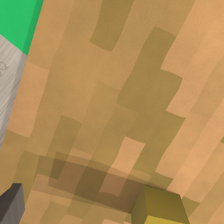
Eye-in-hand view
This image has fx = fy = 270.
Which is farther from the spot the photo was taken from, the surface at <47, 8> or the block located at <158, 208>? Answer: The block located at <158, 208>.
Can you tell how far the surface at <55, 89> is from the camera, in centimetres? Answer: Around 20.2 centimetres.
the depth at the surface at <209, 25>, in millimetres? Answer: Around 184 millimetres.
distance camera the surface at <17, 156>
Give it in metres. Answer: Around 0.226 metres.
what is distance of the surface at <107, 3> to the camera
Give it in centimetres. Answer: Around 17.8 centimetres.
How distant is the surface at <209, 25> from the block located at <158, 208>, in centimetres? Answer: Around 14.4 centimetres.
